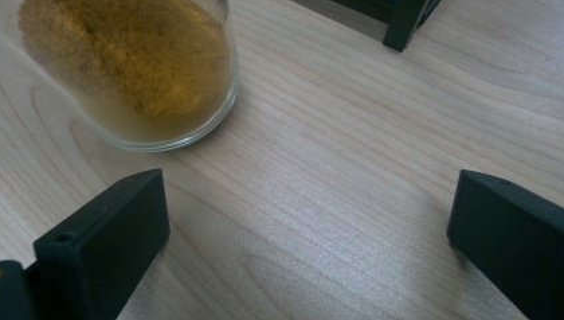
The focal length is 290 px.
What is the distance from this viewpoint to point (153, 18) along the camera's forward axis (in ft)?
0.291

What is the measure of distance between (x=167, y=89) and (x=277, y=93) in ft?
0.206

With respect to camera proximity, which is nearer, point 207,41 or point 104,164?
point 207,41

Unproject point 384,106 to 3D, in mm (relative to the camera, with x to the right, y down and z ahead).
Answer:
(53, -28, 152)

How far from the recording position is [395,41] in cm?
16.8

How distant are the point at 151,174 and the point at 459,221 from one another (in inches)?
3.69

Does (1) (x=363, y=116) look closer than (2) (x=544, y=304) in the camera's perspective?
No

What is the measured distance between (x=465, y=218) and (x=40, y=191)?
168mm

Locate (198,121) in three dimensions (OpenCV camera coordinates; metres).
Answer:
(-0.037, -0.017, 0.128)

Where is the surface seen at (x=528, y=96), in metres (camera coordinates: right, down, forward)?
(0.132, -0.034, 0.155)

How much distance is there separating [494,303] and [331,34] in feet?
0.509

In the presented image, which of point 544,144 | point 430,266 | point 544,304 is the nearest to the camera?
point 544,304

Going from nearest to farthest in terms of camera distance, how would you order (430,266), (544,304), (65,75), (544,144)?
(544,304) → (65,75) → (430,266) → (544,144)

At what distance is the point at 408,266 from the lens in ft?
0.379

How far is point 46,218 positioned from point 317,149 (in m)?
0.123

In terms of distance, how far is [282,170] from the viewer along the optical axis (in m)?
0.135

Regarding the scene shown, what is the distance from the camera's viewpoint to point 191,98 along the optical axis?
11.7 centimetres

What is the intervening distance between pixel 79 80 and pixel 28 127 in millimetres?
81

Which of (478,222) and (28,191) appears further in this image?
(28,191)

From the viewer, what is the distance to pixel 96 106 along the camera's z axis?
10.4 cm

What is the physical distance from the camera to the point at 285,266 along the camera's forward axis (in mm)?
115

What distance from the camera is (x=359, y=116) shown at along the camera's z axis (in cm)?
14.9

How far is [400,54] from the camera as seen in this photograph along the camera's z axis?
0.555 ft
